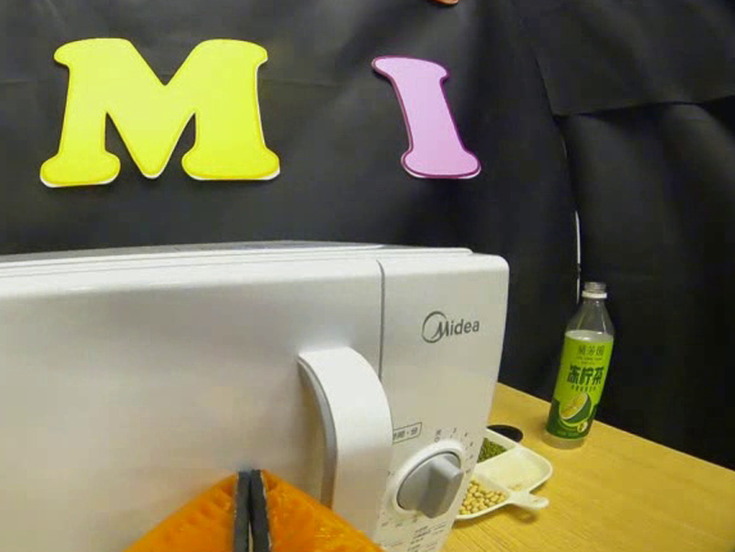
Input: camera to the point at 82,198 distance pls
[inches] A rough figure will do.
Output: 17
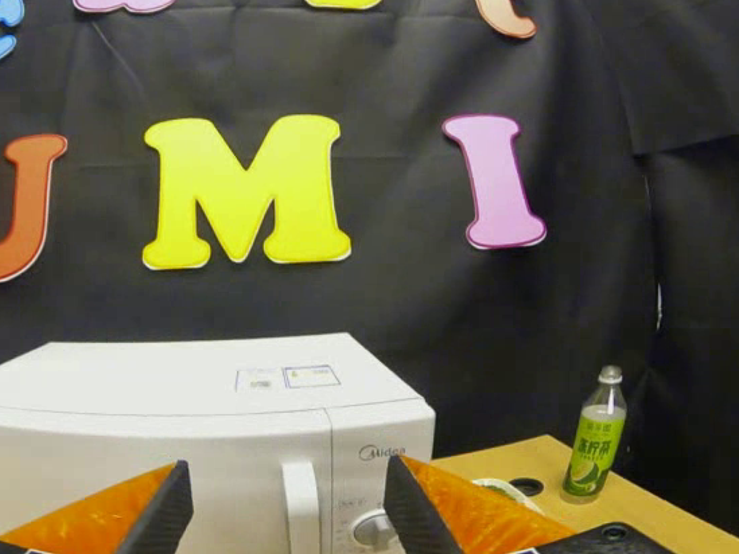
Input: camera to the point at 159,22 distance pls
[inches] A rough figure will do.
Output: 25
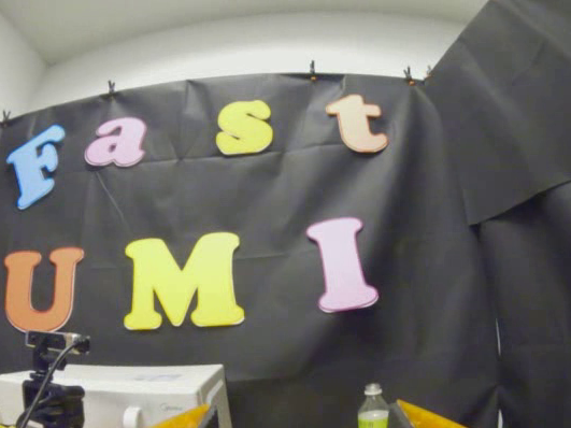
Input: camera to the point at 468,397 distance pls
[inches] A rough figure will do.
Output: 30
